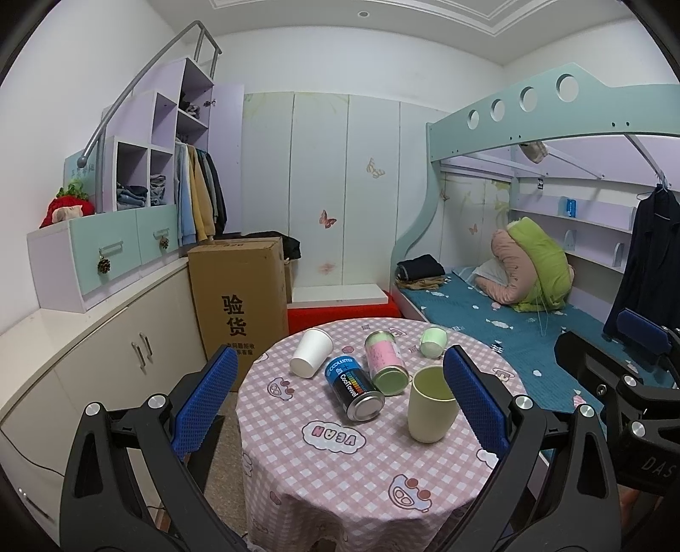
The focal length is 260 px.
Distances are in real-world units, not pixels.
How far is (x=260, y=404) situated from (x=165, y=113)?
1.484 metres

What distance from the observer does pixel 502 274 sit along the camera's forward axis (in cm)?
153.2

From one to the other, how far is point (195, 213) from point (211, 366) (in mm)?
1367

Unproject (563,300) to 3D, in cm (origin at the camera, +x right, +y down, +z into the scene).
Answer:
(154.1, 19.0, 130.2)

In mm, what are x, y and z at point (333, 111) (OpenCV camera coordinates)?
(-49, -1171, 1638)

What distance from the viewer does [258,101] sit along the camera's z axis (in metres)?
1.536

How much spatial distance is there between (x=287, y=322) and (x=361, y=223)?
890mm

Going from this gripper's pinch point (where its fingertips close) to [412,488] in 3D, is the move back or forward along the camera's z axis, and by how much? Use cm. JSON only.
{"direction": "forward", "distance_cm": 10.7}

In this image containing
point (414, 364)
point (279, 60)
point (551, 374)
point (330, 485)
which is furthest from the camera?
point (279, 60)

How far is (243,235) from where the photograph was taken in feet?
5.864

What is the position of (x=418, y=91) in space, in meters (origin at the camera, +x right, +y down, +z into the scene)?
(0.626, -1.464, 1.658)

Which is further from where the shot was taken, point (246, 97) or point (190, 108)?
point (246, 97)

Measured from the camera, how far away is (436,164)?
1.788 m

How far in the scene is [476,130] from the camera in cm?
114.3

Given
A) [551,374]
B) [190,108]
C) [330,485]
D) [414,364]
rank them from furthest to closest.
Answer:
[190,108]
[551,374]
[414,364]
[330,485]

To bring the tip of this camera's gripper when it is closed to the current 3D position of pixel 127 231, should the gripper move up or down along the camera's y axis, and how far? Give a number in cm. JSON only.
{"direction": "up", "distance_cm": 19.5}

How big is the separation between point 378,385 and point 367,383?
52 mm

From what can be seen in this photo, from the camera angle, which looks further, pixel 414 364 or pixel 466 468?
pixel 414 364

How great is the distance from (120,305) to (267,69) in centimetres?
186.5

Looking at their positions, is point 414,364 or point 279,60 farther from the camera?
point 279,60

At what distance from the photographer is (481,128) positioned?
43.10 inches

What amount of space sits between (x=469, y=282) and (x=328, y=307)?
43.69 inches

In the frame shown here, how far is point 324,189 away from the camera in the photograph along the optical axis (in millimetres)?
1787

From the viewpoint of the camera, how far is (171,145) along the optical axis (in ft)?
3.408

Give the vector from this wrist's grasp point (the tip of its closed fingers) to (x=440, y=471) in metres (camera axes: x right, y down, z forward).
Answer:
(0.136, 0.236, 0.127)

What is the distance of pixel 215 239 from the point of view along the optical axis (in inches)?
60.44

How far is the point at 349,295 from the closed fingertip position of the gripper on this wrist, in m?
1.643
